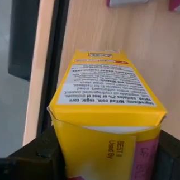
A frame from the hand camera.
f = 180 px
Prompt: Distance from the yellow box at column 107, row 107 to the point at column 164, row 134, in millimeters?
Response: 32 mm.

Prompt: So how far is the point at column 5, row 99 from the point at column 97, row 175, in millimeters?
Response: 1166 mm.

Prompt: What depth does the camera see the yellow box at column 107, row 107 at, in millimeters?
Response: 64 mm.

